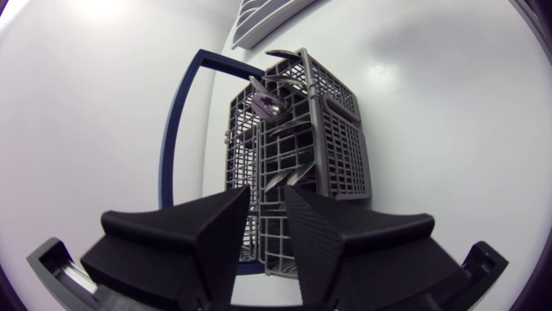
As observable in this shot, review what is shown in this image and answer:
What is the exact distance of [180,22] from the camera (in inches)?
28.79

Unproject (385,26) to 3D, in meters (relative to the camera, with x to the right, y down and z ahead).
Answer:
(0.187, -0.181, 0.228)

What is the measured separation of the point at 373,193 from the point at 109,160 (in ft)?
2.084

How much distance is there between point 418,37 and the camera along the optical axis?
7.24 inches

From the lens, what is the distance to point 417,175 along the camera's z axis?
0.172 m

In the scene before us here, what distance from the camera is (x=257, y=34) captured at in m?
0.487

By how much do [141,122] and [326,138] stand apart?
1.939ft

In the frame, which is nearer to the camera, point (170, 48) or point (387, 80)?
point (387, 80)

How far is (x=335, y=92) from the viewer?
21.3cm

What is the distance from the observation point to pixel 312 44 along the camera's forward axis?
0.352 meters

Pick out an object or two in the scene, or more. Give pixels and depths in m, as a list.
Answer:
- spoon [267, 102]: 0.185 m

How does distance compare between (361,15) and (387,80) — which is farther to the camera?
(361,15)

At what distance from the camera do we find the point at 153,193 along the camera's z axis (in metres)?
0.505

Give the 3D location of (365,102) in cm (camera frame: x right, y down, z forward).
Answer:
(13.6, -5.4, 24.5)

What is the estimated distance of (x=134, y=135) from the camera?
0.507 metres

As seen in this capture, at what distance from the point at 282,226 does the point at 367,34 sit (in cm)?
30.6

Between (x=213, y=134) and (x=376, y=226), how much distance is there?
618 mm

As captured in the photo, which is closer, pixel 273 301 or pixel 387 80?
pixel 387 80
